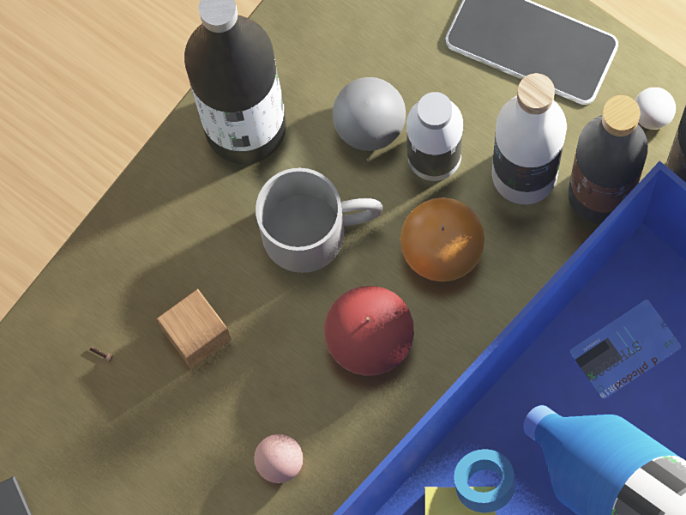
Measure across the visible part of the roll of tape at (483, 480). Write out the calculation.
Real size: about 5.0 cm
Edge pixels: (455, 485), (513, 476)
Size in pixels = sqrt((513 - 455)^2 + (485 - 476)^2) = 59 px
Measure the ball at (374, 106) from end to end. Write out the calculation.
Real size: about 6.5 cm
Edge pixels: (343, 139), (393, 88)
Size in pixels = sqrt((393 - 343)^2 + (139 - 88)^2) = 71 px
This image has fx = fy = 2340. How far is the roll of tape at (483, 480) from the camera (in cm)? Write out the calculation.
Distance from the camera = focal length * real size / size in pixels = 2340 * 5.0 / 59 = 198.3 cm
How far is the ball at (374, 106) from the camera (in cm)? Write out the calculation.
Distance from the camera = focal length * real size / size in pixels = 2340 * 6.5 / 71 = 214.2 cm
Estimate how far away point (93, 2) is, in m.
2.994
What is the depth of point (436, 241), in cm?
205.5
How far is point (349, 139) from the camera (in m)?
2.109
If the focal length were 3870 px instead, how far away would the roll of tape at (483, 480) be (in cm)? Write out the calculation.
Distance from the camera = focal length * real size / size in pixels = 3870 * 5.0 / 59 = 328.0 cm
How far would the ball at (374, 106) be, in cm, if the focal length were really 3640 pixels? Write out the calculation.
Distance from the camera = focal length * real size / size in pixels = 3640 * 6.5 / 71 = 333.2 cm
